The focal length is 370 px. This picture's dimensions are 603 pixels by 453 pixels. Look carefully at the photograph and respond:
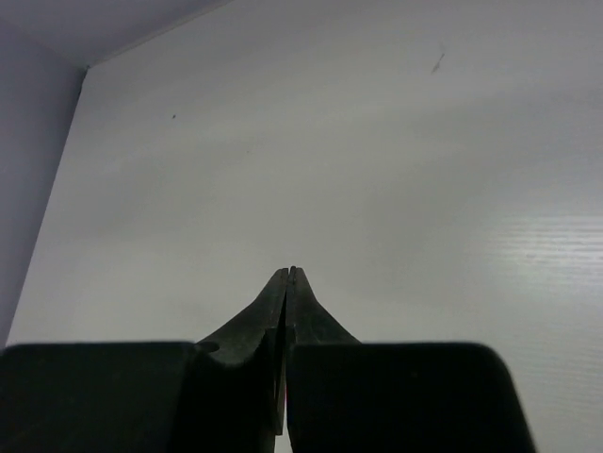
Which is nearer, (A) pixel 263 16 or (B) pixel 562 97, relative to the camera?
(B) pixel 562 97

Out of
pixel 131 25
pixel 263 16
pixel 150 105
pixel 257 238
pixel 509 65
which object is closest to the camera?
pixel 509 65

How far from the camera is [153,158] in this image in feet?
1.637

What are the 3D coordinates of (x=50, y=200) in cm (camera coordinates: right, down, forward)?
(-43.1, -4.9, 62.7)

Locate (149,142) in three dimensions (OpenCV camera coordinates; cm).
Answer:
(-21.4, -12.0, 51.5)

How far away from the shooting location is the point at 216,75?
0.476 meters

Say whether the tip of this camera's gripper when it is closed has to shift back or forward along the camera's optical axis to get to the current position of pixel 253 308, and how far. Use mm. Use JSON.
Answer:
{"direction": "back", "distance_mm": 48}

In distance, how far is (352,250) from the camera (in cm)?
30.9

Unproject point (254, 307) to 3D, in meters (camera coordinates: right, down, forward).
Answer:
(-0.013, 0.021, 0.102)

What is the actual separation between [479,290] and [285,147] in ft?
0.737

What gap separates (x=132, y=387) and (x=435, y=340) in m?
0.260

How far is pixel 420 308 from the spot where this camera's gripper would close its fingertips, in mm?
155

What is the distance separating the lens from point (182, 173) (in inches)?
17.99

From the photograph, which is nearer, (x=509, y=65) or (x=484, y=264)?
(x=484, y=264)

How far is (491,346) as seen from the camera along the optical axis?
0.240 meters

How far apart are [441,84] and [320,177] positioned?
0.422ft

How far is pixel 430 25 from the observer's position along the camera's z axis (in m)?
0.330

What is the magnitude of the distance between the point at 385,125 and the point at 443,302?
159mm

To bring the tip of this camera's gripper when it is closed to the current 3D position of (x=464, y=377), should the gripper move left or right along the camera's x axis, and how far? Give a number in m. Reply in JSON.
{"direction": "right", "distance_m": 0.019}

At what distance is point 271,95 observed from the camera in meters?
0.411

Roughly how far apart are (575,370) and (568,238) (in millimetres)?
79

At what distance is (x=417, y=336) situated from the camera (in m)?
0.265

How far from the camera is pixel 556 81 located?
262 mm

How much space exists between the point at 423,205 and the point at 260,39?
30.3 cm

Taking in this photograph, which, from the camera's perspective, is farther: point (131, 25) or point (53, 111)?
point (53, 111)

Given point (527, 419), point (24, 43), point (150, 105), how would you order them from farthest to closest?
point (24, 43) → point (150, 105) → point (527, 419)

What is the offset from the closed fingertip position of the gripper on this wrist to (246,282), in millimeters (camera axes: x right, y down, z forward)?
(-50, 32, 210)
